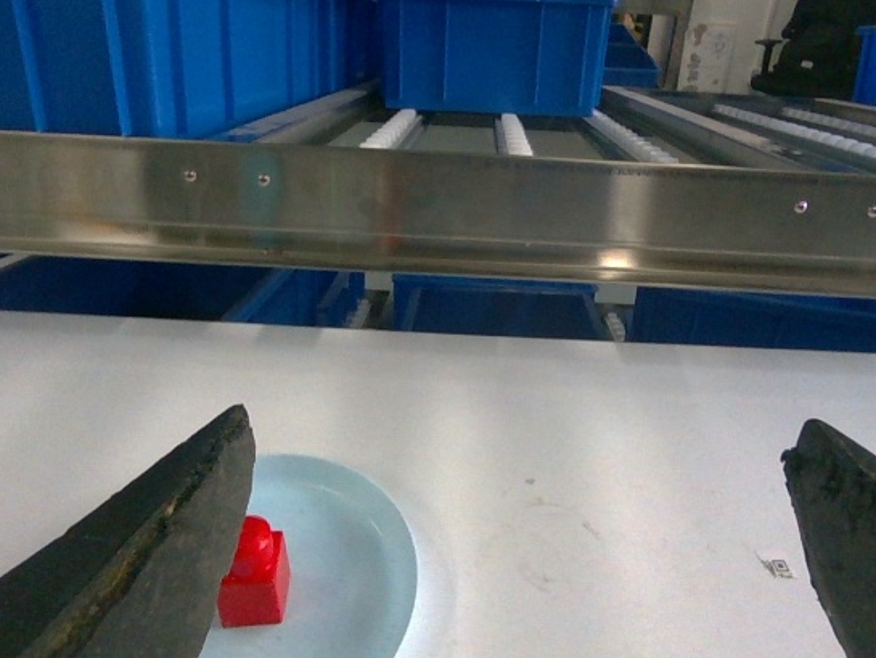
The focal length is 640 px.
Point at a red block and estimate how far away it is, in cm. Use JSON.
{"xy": [254, 576], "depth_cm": 31.6}
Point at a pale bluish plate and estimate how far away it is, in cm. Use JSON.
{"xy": [351, 554], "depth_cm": 37.6}
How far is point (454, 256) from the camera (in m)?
0.519
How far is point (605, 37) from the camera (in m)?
0.946
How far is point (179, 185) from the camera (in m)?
0.490
